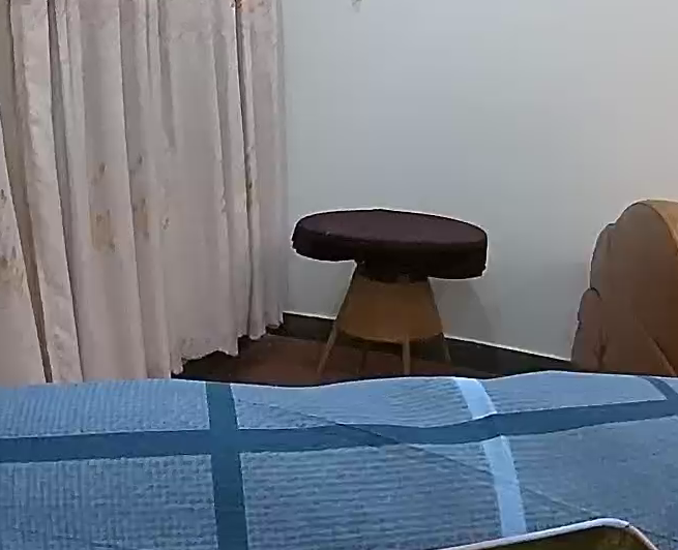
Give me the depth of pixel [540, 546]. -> 190 mm
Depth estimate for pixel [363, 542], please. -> 210 mm
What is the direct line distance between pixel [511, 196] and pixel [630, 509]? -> 2242 mm
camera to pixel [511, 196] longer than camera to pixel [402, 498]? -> yes
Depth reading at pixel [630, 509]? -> 230 mm
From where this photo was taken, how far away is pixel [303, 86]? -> 2460 mm
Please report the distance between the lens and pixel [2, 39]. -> 1168 mm
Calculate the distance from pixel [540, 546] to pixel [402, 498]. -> 55 mm
